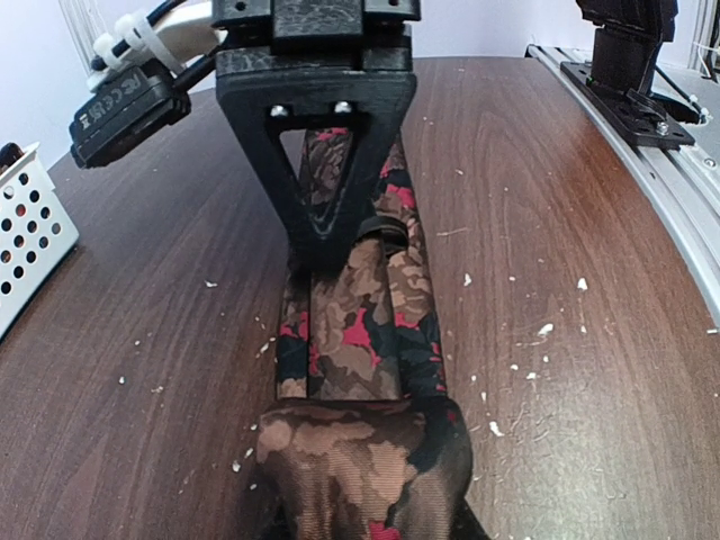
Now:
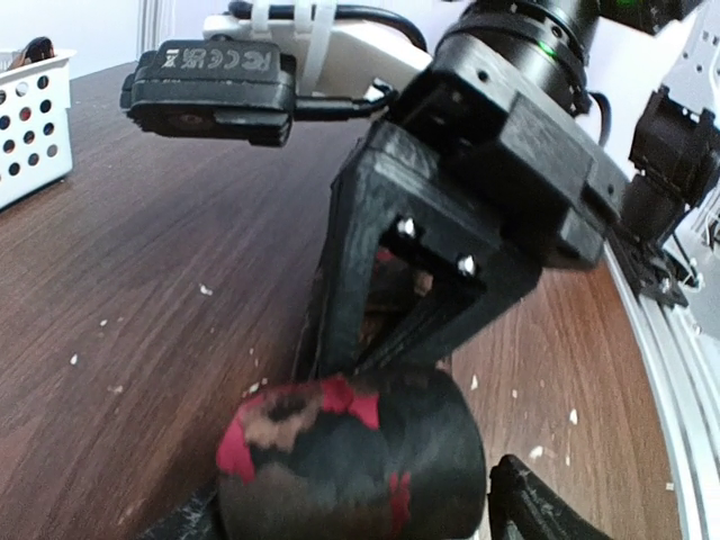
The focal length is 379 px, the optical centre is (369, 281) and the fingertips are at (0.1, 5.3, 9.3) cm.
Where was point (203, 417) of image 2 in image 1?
[228, 386]
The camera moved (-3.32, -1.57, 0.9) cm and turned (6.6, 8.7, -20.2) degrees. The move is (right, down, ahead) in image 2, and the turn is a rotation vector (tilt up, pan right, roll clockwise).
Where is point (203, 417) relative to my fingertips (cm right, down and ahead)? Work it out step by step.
Same point in image 1: (228, 386)
Lens distortion: noticeable, but triangulation still works here
With the camera's turn undone = (228, 386) rotated by (-6.6, -8.7, 20.2) degrees = (113, 371)
Parallax in x = 113 − 203 = -90 px
Pixels from centre = 113 − 369 = -256 px
Depth = (focal length × move right − pixels from centre × move ahead) / parallax = (379 × (-3.32) − (-256) × 0.9) / (-90) = (-1258.28 − (-230.4)) / (-90) = -1027.88 / (-90) = 11.4 cm
Right of the camera ≈ -5.6 cm
Down from the camera ≈ 4.6 cm
Offset = (right, down, depth) − fingertips = (-5.6, 4.6, 11.4) − (0.1, 5.3, 9.3) = (-5.7, -0.7, 2.1) cm
Between the fingers? no
